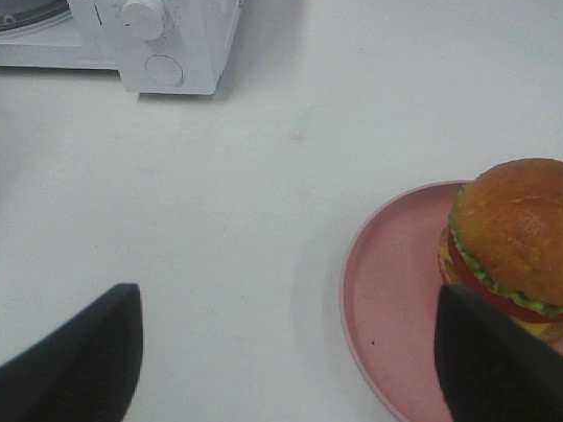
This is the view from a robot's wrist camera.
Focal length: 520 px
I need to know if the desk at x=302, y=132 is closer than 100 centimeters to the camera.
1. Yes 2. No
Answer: 1
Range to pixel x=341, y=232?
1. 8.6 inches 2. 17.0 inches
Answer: 2
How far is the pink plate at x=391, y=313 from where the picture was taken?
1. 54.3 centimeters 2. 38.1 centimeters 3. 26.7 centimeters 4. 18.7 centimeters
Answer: 2
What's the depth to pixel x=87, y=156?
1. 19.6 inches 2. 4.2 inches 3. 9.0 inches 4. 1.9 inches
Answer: 1
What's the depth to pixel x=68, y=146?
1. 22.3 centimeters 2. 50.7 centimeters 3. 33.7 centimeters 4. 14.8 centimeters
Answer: 2
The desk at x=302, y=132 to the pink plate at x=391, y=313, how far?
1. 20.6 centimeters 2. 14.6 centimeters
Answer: 1
